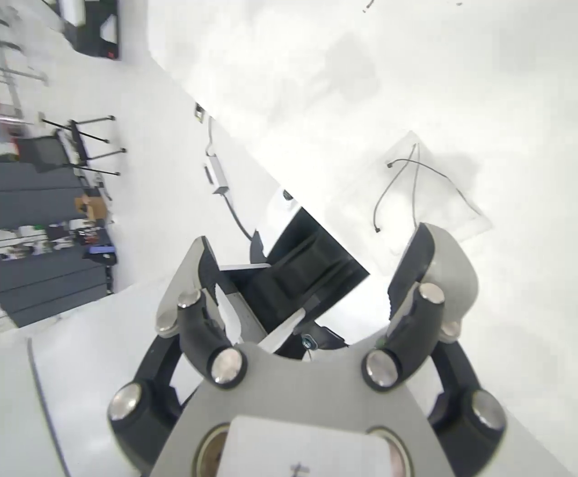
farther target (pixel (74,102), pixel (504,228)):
pixel (74,102)
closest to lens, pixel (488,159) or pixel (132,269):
pixel (488,159)
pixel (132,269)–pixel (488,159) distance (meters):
4.376
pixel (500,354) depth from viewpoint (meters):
0.180
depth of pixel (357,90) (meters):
0.196
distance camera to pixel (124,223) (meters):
3.293
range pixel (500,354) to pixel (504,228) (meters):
0.120
